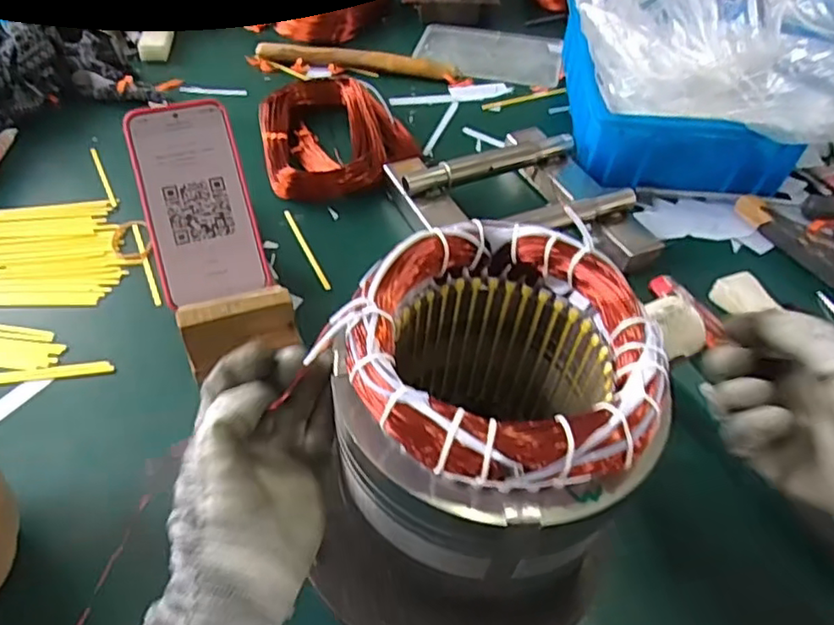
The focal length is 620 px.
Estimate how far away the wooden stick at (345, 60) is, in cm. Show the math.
Edge pixels: (254, 49), (459, 72)
Actual size across the line of sight ~ 25.4 cm
Apparent size = sqrt((459 - 254)**2 + (72 - 49)**2) = 206 px
Depth = focal length * actual size / apparent size = 620 * 25.4 / 206 = 76.4 cm
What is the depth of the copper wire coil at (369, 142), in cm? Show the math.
Edge pixels: (262, 146), (419, 147)
Actual size across the line of sight ~ 16.4 cm
Apparent size = sqrt((419 - 262)**2 + (147 - 146)**2) = 157 px
Depth = focal length * actual size / apparent size = 620 * 16.4 / 157 = 64.8 cm
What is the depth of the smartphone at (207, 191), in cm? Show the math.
Edge pixels: (171, 104), (221, 298)
Actual size across the line of sight ~ 15.9 cm
Apparent size = sqrt((221 - 171)**2 + (298 - 104)**2) = 200 px
Depth = focal length * actual size / apparent size = 620 * 15.9 / 200 = 49.3 cm
